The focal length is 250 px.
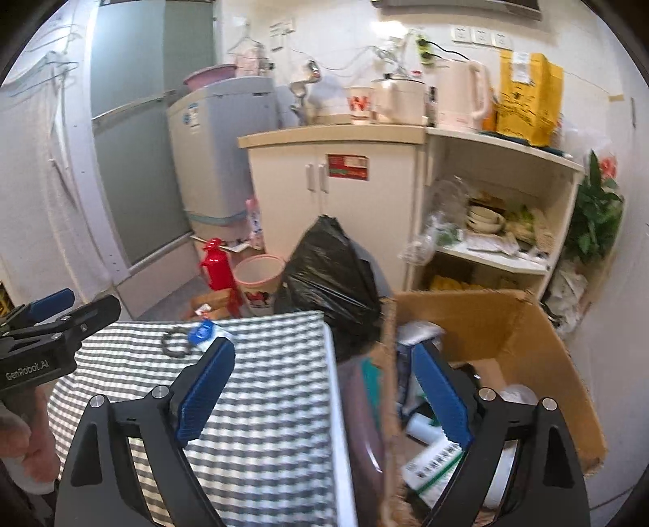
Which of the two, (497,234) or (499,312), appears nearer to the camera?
(499,312)

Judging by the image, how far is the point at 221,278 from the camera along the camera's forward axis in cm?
112.3

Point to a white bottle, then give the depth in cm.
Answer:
(424,429), 25.0 cm

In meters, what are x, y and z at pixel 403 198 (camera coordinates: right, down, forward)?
(0.234, -0.219, 0.695)

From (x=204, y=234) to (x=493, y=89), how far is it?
1.51 metres

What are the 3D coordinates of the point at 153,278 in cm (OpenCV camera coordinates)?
(-101.5, 3.8, 124.0)

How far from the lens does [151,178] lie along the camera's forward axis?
107.0cm

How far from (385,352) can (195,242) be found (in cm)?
145.4

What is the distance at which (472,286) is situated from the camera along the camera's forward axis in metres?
0.95

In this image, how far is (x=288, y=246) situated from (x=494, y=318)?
0.90 meters

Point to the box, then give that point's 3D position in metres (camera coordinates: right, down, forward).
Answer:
(527, 324), at (0.295, 0.076, 0.268)

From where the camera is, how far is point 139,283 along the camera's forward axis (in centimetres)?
116.6

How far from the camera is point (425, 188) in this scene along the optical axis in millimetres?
670

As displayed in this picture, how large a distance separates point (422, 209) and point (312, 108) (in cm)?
84.0

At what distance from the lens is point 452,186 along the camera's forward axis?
712mm

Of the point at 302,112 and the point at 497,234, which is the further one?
the point at 302,112

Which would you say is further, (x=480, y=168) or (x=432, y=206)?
(x=480, y=168)

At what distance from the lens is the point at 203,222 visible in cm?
119.0

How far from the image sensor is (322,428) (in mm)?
250
